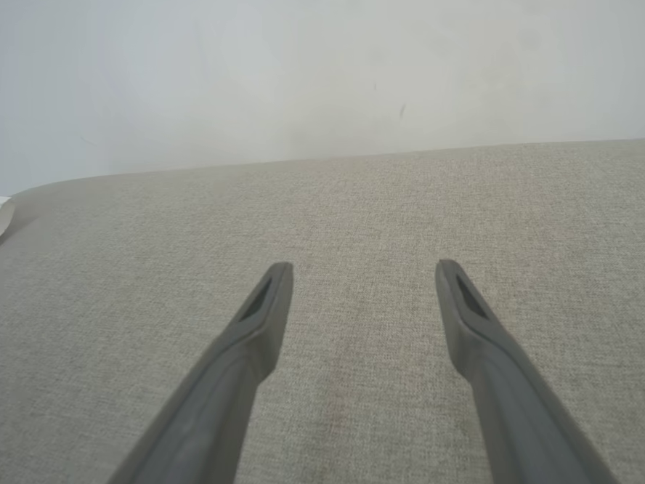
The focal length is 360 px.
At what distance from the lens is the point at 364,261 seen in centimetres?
20.4

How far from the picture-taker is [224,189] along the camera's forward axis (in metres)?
0.351

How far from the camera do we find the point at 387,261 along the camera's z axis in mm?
198

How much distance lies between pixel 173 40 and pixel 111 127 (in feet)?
0.698

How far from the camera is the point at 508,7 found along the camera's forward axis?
0.382 meters

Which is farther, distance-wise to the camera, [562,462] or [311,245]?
[311,245]

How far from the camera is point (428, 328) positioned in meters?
0.154

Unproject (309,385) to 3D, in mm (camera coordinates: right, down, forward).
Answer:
(-5, 61, 149)

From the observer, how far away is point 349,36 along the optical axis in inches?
18.11

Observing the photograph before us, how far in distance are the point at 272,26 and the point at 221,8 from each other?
0.072 m

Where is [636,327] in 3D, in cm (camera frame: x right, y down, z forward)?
(13.1, 3.5, 12.6)

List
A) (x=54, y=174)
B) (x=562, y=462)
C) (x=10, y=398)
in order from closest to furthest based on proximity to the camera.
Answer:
(x=562, y=462) < (x=10, y=398) < (x=54, y=174)

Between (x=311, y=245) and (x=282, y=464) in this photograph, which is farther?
(x=311, y=245)

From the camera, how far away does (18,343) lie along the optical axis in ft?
0.740

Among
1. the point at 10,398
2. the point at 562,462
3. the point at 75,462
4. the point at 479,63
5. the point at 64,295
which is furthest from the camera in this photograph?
the point at 479,63

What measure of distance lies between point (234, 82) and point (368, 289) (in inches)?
18.45

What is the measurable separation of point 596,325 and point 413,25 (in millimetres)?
420

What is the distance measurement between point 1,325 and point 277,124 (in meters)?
0.413

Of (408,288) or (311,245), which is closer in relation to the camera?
(408,288)

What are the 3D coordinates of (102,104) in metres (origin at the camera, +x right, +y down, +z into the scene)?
(-0.360, -0.227, 0.648)

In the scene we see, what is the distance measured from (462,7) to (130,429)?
49.2 centimetres

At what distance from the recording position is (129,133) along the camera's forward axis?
662 mm

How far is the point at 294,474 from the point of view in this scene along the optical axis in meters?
0.124
